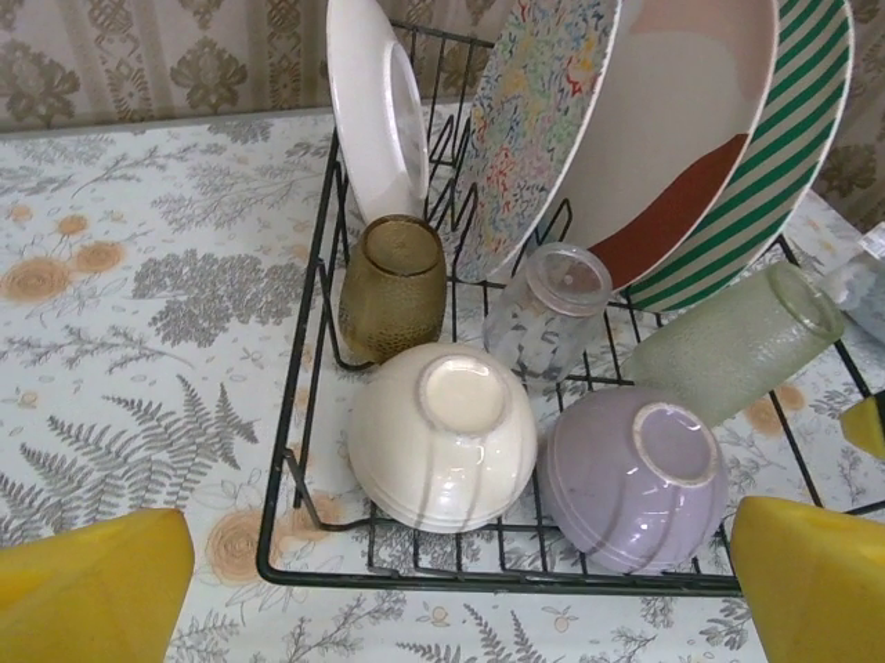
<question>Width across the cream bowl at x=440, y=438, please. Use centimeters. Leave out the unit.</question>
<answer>10</answer>
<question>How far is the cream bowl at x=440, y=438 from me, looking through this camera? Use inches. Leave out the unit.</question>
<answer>11</answer>
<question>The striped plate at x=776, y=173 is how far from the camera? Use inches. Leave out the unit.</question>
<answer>12</answer>
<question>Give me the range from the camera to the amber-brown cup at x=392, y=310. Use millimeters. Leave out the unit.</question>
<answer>315</answer>
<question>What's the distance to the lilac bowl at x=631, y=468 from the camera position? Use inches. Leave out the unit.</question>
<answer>11</answer>
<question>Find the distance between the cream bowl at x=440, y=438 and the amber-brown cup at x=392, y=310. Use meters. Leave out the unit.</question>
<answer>0.08</answer>
